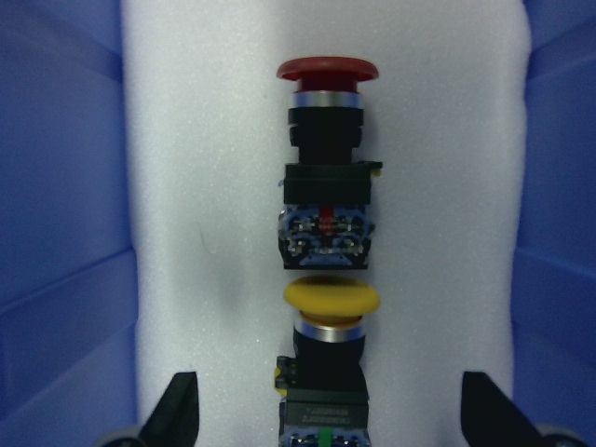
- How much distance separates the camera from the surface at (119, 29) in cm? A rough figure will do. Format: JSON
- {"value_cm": 19}
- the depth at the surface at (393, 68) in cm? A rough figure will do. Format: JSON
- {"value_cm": 19}
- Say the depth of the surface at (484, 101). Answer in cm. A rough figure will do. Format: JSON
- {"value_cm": 19}
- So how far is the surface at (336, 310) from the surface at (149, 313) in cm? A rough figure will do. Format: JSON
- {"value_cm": 9}
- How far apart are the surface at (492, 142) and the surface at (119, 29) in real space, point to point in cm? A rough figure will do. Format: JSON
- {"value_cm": 17}
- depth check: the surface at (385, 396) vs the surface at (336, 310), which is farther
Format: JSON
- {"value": "surface at (385, 396)"}
